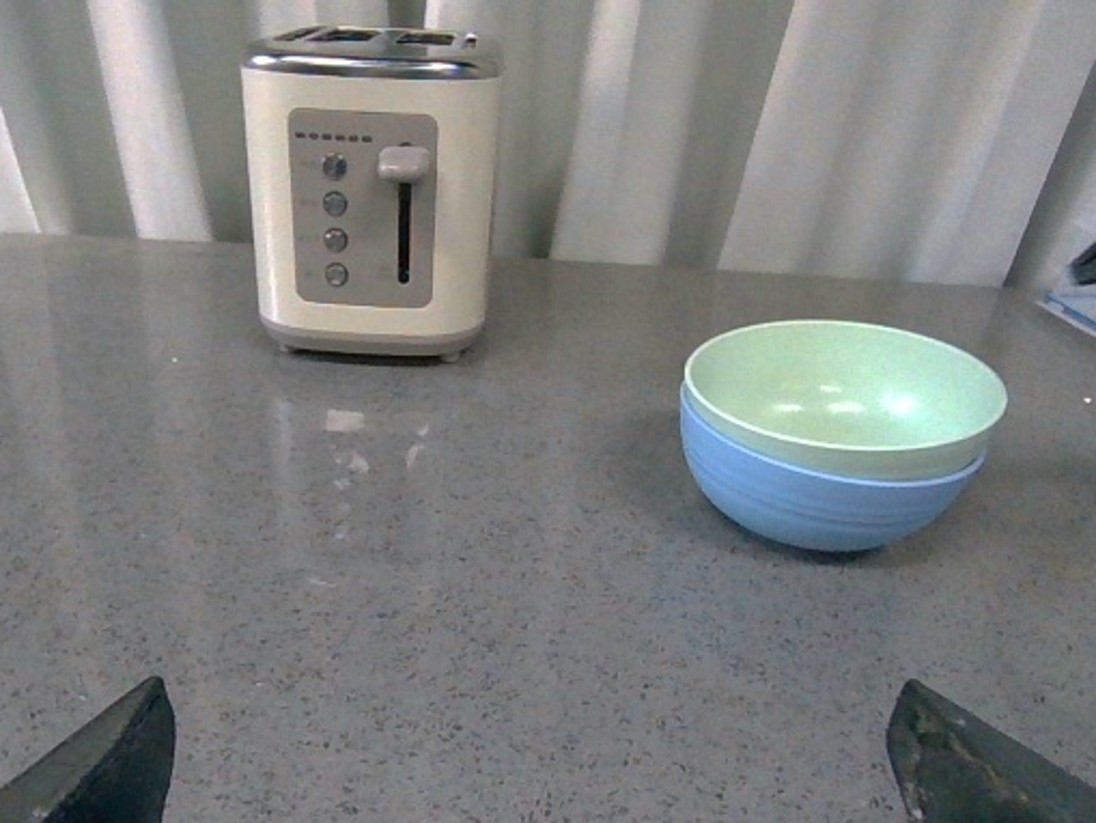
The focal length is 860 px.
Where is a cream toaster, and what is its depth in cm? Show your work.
Position in the image: (373, 190)
Endpoints: (251, 186), (494, 198)
Span in pixels = √((494 − 251)² + (198 − 186)²) = 243 px
Physical span ≈ 14.2 cm
Distance = focal length × physical span ÷ span in pixels = 860 × 14.2 ÷ 243 = 50.3 cm
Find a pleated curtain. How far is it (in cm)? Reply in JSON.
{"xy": [724, 130], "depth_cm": 74.5}
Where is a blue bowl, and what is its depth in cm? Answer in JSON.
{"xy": [825, 494], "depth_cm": 34.6}
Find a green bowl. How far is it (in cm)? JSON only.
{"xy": [842, 397], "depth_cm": 44.2}
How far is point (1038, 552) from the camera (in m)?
0.401
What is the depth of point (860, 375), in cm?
43.6
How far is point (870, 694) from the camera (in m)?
0.315
